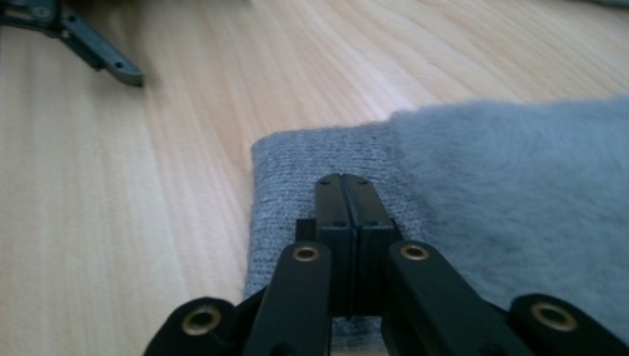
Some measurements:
Verify: pixel (92, 214) has smaller depth from the camera than pixel (312, 281). Reply YES or NO.
=> NO
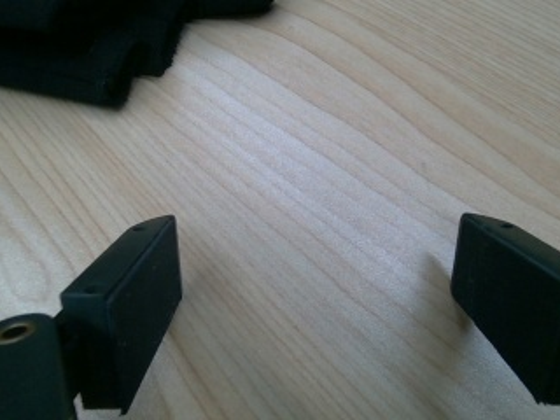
Verify: pixel (238, 112) has smaller depth from the camera than pixel (389, 261). Reply YES or NO.
=> NO
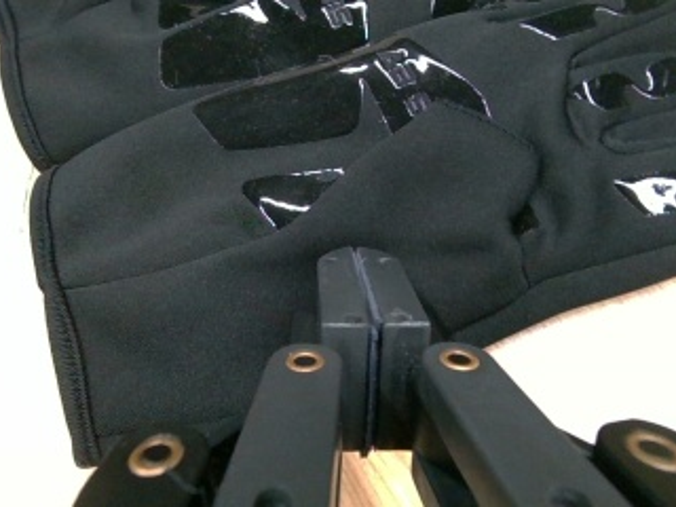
Verify: pixel (626, 184) has smaller depth from the camera than pixel (239, 307). Reply YES or NO.
=> NO
